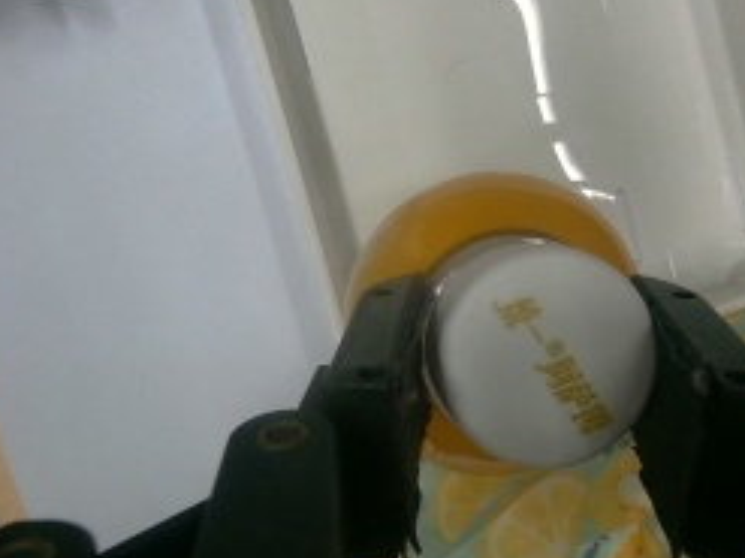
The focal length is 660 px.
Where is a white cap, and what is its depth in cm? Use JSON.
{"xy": [538, 336], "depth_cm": 9.2}
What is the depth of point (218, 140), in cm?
26.9
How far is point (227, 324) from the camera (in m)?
0.27
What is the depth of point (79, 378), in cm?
26.8
